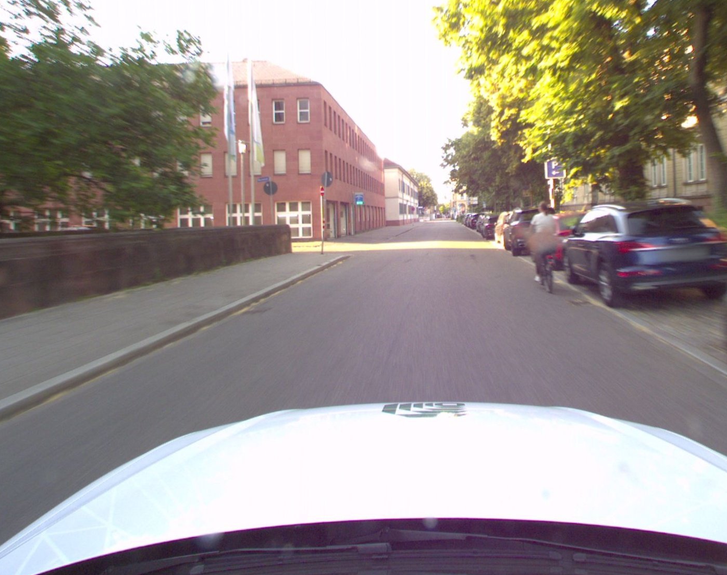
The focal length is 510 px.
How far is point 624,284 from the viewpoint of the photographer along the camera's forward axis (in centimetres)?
740

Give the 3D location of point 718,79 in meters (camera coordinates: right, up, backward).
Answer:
(8.89, 5.07, -11.14)

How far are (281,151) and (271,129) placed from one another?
142 centimetres

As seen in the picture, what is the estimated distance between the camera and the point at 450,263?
15754mm

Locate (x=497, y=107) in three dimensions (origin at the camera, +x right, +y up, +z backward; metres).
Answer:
(7.68, 10.10, -27.04)

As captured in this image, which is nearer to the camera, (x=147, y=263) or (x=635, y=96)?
(x=147, y=263)

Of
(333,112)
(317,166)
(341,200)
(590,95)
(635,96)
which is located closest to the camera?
(635,96)

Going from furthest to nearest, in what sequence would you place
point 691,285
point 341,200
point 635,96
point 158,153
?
1. point 341,200
2. point 635,96
3. point 158,153
4. point 691,285

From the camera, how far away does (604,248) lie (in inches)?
309

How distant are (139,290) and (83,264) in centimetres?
154

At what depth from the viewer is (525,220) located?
17.4 m

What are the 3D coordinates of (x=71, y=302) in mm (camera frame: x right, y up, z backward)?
(-4933, -175, -9396)

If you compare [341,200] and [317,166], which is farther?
[341,200]

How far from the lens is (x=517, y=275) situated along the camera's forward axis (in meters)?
12.5

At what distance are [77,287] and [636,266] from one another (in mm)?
9334

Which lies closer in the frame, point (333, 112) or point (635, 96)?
point (635, 96)

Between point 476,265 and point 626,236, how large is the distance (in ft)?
26.1

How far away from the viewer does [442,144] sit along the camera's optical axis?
48.0 m

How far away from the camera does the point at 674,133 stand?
48.2 ft

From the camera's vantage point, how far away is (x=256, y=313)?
9307 millimetres

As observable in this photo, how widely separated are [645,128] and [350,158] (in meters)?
26.4

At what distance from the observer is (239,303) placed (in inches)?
382

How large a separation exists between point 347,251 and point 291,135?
10.5 m
